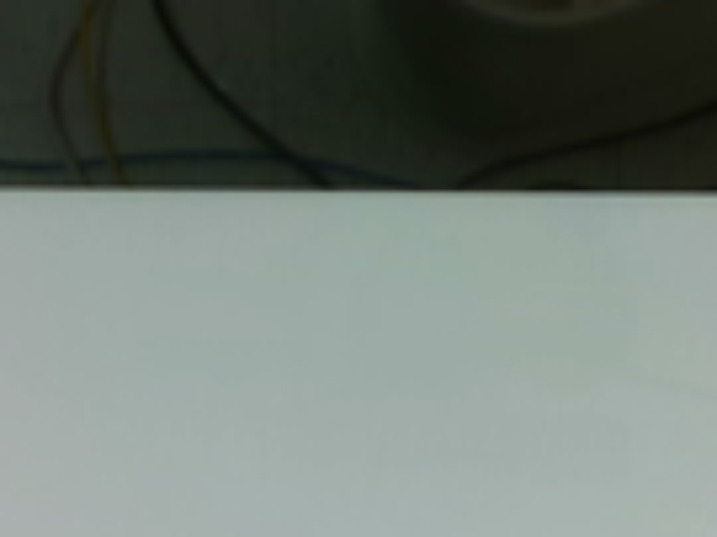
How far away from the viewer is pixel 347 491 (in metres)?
0.46

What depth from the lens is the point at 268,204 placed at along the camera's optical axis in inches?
18.51

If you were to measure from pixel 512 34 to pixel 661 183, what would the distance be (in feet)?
1.45

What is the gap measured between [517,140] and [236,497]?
101.7 centimetres

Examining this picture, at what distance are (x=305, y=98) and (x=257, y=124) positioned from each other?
0.161ft

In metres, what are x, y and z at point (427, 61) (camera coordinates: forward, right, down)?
(1.245, 0.053, -0.158)

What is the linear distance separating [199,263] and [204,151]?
3.292ft

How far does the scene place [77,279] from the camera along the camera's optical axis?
46.7cm

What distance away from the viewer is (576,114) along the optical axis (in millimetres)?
1442

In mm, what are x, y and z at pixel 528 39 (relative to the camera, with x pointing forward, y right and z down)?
(1050, 109, -147)

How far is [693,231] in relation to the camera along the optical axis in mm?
468

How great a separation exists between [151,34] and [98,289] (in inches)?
40.61

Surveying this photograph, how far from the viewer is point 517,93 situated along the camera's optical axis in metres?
1.23

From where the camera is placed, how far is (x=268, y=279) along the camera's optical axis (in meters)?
0.47

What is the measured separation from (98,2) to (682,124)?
1.744ft

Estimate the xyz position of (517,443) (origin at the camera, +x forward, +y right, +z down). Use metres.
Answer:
(0.462, 0.045, 0.050)

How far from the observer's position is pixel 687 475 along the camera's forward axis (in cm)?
46.1

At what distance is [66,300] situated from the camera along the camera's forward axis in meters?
0.47
